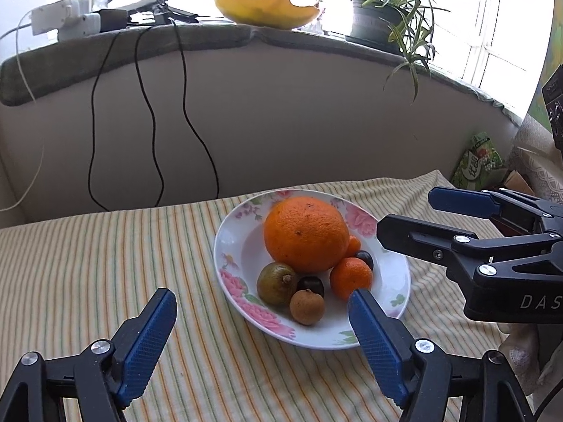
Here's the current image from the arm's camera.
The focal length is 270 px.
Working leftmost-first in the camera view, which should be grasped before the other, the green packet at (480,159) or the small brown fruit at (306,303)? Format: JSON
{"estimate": "the small brown fruit"}

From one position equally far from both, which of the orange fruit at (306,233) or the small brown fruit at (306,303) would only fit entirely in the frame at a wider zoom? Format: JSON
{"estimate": "the orange fruit"}

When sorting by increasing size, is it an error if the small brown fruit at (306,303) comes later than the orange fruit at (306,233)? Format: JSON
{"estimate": "yes"}

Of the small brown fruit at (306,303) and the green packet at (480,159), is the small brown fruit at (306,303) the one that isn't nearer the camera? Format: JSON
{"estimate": "no"}

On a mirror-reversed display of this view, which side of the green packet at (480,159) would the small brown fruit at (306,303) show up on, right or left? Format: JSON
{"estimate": "right"}

